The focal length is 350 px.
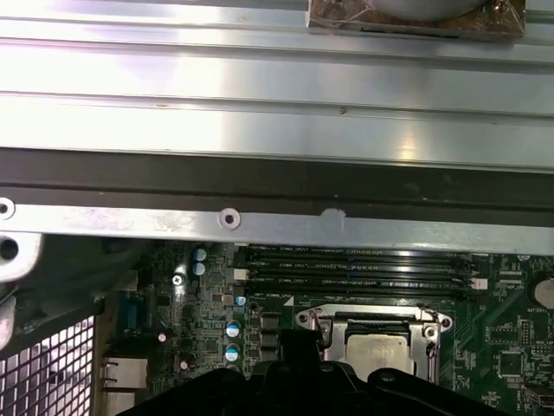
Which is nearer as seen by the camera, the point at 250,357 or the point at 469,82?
the point at 250,357

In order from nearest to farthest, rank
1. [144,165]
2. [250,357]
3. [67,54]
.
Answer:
[144,165]
[250,357]
[67,54]

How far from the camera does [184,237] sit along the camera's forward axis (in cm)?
7.6

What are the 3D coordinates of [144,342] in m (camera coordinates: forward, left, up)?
(0.211, 0.080, -0.081)

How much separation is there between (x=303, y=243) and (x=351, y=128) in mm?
199

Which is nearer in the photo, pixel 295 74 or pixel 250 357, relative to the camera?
pixel 250 357

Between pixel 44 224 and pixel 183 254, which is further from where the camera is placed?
pixel 183 254

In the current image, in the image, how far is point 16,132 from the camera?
250mm

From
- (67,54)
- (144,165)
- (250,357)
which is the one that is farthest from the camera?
(67,54)

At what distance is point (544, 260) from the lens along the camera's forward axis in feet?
0.747

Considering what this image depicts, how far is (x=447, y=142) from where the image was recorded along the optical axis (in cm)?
25.5

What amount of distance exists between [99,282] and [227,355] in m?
0.099

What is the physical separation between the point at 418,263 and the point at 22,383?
0.215 meters

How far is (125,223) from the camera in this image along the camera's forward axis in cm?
7.6

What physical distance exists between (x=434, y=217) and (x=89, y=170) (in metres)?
0.077

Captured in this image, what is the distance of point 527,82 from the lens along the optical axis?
0.256 meters

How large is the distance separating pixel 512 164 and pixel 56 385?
0.313 meters

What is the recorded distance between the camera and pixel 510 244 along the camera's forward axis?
0.251 ft

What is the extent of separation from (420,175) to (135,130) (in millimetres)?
226

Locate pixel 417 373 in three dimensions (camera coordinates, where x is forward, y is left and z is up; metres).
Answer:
(0.216, -0.091, -0.102)

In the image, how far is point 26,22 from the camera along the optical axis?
0.805 feet

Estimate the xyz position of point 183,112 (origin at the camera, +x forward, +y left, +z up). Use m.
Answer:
(0.251, 0.067, 0.073)

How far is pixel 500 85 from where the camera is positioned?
0.841ft
